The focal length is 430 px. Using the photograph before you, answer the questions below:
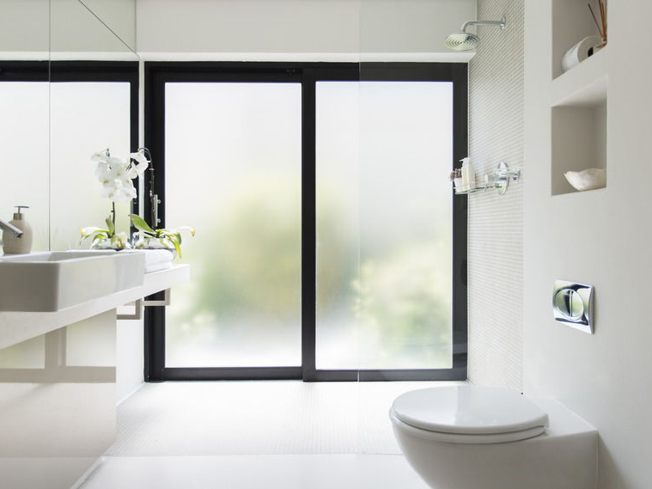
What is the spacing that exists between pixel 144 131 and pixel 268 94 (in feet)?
2.96

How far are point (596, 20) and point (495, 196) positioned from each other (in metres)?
0.74

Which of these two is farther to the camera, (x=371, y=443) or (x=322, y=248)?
(x=322, y=248)

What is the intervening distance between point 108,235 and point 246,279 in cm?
98

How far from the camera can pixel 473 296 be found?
193 cm

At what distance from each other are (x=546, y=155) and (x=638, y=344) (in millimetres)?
773

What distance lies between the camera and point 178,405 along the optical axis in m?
2.61

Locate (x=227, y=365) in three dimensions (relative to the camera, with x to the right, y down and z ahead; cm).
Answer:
(-70, 86, 306)

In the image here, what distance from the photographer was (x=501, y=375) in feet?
6.27

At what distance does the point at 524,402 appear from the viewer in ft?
4.61

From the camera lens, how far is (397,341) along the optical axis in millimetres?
1984

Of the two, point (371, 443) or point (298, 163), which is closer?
point (371, 443)

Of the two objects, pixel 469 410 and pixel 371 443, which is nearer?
pixel 469 410

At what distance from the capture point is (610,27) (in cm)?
129

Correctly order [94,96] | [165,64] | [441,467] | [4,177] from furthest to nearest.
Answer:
[165,64]
[94,96]
[4,177]
[441,467]

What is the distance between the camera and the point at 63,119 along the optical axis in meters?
2.08

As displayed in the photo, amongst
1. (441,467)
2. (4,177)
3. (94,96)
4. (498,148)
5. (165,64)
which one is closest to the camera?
(441,467)

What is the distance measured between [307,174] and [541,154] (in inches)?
65.7

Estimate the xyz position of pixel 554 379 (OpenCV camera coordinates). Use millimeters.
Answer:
(847, 500, 1605)

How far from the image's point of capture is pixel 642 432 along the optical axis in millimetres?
1149

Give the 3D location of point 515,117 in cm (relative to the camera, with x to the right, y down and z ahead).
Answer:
(83, -55, 188)

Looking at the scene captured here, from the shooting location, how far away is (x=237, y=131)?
10.1ft

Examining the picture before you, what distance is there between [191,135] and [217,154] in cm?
23
